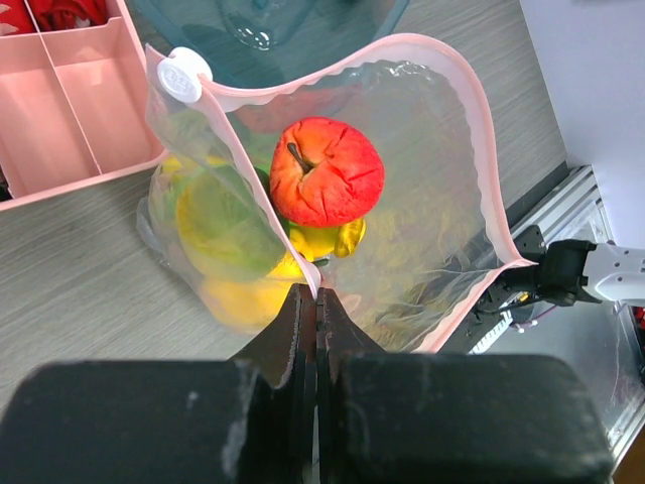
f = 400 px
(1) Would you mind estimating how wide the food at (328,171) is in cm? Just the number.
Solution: 6.3
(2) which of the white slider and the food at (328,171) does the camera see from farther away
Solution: food
